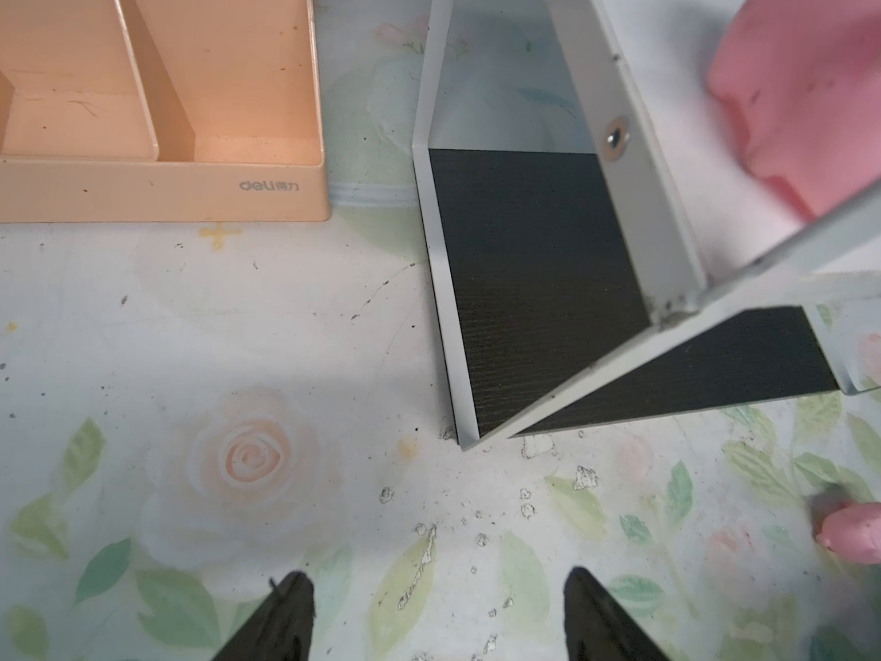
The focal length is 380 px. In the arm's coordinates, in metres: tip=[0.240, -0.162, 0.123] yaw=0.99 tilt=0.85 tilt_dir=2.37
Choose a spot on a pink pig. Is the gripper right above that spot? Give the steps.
Pink pig: at (840, 100)
Spot straight below the gripper: (390, 542)
Error right in the picture ~ 0.045 m
Error up in the picture ~ 0.068 m
Picture right, in the arm's axes = (cos(yaw), sin(yaw)) = (cos(0.99), sin(0.99)) = (0.549, 0.836)
Picture up, in the arm's axes = (-sin(yaw), cos(yaw)) = (-0.836, 0.549)
Move = error right * picture right + error up * picture up = 0.045 * (0.549, 0.836) + 0.068 * (-0.836, 0.549) = (-0.032, 0.075) m
Target = tip + move = (0.240, -0.162) + (-0.032, 0.075) = (0.208, -0.087) m
Length of the move = sqrt((-0.032)**2 + 0.075**2) = 0.082 m
Lined up (within 0.02 m)? 0.082 >= 0.02, so no
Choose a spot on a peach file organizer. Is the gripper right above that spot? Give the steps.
Peach file organizer: at (89, 105)
Spot straight below the gripper: (390, 542)
Error right in the picture ~ -0.174 m
Error up in the picture ~ 0.209 m
Picture right, in the arm's axes = (cos(yaw), sin(yaw)) = (cos(0.99), sin(0.99)) = (0.549, 0.836)
Picture up, in the arm's axes = (-sin(yaw), cos(yaw)) = (-0.836, 0.549)
Move = error right * picture right + error up * picture up = -0.174 * (0.549, 0.836) + 0.209 * (-0.836, 0.549) = (-0.270, -0.031) m
Target = tip + move = (0.240, -0.162) + (-0.270, -0.031) = (-0.030, -0.193) m
Length of the move = sqrt((-0.270)**2 + (-0.031)**2) = 0.272 m
Lined up (within 0.02 m)? 0.272 >= 0.02, so no
